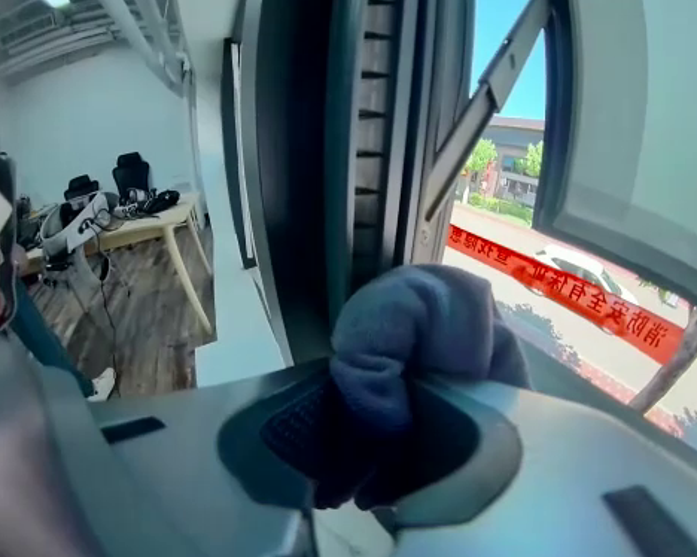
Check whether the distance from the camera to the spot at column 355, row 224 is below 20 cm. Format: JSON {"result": true}
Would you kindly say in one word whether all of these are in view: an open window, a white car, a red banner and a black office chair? Yes
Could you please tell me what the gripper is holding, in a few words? a bunched grey-blue cloth
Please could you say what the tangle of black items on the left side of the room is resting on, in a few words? on a light wooden table
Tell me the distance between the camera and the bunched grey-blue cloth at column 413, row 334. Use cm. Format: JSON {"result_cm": 8.7}
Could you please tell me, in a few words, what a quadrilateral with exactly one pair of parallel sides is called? a trapezoid (or trapezium)
